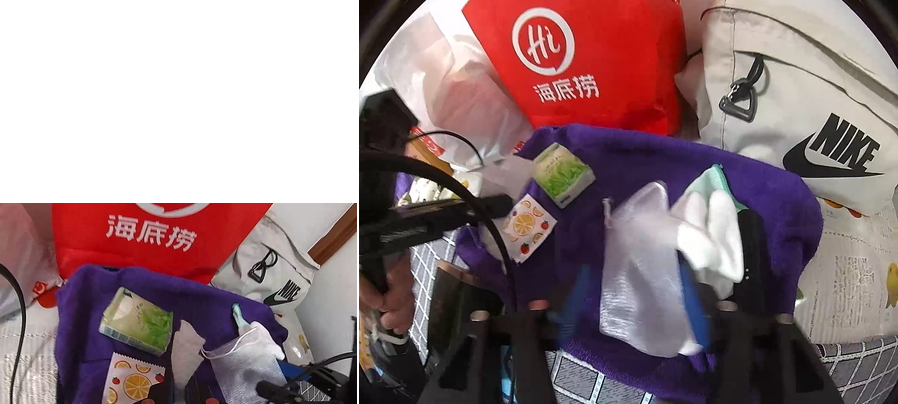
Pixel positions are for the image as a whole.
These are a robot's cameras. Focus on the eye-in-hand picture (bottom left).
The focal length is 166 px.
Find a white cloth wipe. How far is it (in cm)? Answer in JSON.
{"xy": [183, 348], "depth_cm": 12.2}
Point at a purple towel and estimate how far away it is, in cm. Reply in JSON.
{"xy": [86, 330], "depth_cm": 15.8}
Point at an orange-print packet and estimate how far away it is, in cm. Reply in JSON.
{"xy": [127, 381], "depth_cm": 14.5}
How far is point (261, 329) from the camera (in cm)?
22.3
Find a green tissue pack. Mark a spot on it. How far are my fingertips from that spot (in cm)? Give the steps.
Where the fingertips would meet: at (177, 371), depth ≈ 13.1 cm
Green tissue pack: at (138, 321), depth ≈ 16.6 cm
Forward = object depth - fingertip depth = 16.6 - 13.1 = 3.5 cm
Right of the fingertips ≈ -4.1 cm
Down from the fingertips ≈ -4.1 cm
Distance = sqrt(forward^2 + right^2 + down^2) = sqrt(3.5^2 + (-4.1)^2 + (-4.1)^2) = 6.8 cm
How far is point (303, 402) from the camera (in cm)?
11.0
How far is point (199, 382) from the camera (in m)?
0.099
